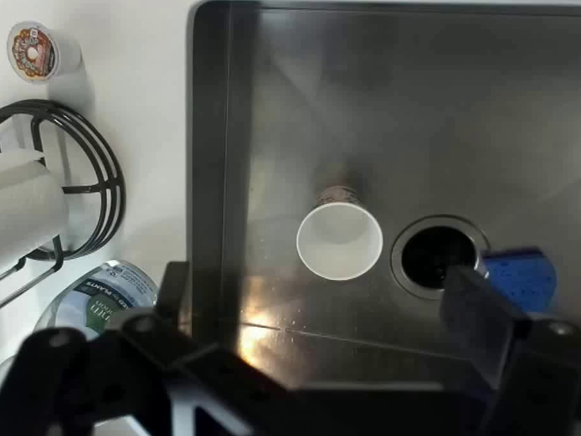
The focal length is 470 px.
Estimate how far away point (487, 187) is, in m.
0.55
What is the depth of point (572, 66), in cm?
48.5
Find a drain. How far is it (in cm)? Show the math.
Pixel: (435, 256)
Opposite edges: (395, 278), (479, 230)
Apparent size = sqrt((479 - 395)**2 + (278 - 230)**2) = 97 px
Real size ~ 11.5 cm
Distance = focal length * real size / apparent size = 470 * 11.5 / 97 = 55.7 cm
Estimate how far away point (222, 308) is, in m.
0.69
